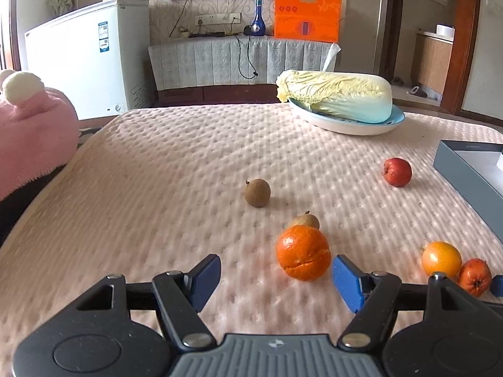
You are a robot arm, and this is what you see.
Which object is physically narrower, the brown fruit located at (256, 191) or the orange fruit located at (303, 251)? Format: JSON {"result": "brown fruit"}
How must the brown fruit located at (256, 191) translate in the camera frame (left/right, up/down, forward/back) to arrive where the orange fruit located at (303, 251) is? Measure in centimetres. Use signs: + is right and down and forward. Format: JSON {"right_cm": 3.6, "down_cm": 4.1, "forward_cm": -7.3}
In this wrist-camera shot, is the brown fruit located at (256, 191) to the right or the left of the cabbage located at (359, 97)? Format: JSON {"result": "left"}
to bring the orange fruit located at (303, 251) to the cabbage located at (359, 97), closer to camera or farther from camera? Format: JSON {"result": "farther"}
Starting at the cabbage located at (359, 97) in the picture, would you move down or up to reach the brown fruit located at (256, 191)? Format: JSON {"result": "down"}
